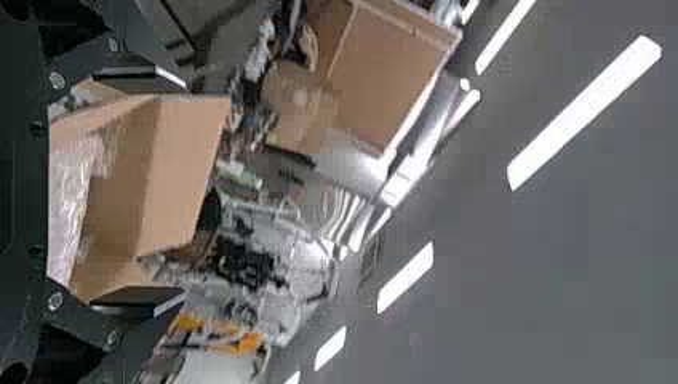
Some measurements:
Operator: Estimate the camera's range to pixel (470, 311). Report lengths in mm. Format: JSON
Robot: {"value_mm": 2747}
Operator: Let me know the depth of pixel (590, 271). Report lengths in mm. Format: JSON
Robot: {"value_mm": 1877}
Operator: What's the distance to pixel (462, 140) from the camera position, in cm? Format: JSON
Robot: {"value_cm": 427.9}
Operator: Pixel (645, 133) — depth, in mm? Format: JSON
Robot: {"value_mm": 1900}
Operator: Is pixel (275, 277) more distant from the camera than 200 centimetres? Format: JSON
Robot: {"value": true}
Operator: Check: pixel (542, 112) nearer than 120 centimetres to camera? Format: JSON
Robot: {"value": false}
